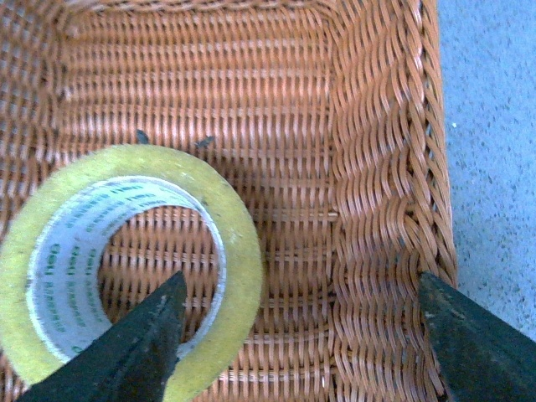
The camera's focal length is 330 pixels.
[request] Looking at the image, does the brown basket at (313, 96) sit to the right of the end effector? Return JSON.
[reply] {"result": true}
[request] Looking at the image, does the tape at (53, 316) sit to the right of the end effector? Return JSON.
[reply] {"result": false}
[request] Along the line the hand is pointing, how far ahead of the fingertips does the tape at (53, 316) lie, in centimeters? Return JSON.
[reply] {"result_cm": 2}
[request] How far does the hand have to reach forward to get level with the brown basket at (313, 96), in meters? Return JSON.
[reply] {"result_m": 0.13}
